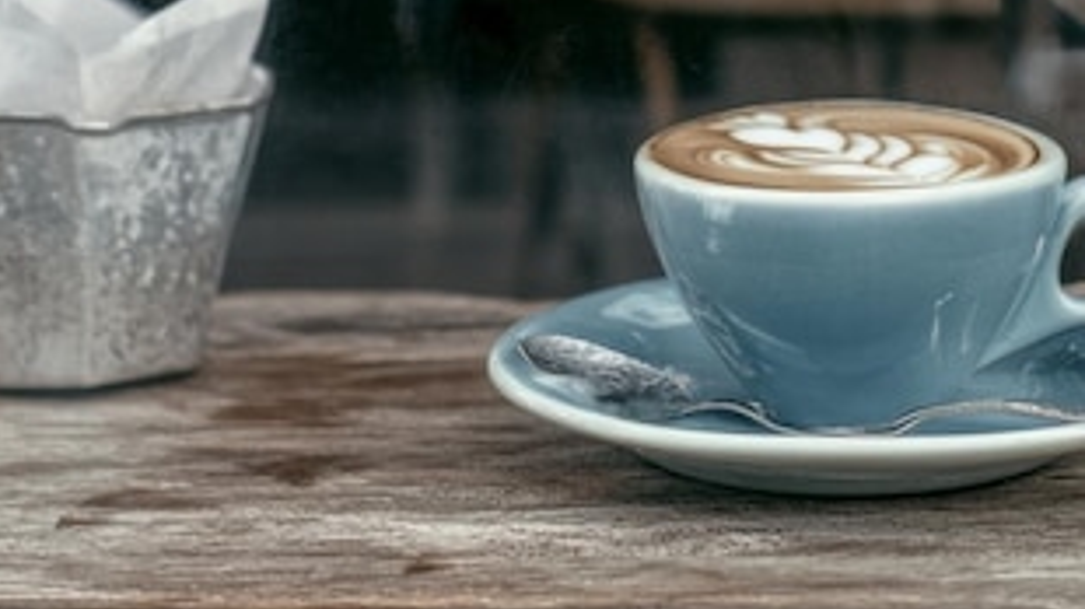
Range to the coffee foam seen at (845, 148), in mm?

1062

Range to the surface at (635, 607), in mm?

1003

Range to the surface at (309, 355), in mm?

1187

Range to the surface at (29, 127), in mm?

1122

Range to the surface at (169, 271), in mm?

1146

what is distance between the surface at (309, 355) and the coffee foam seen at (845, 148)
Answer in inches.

7.4

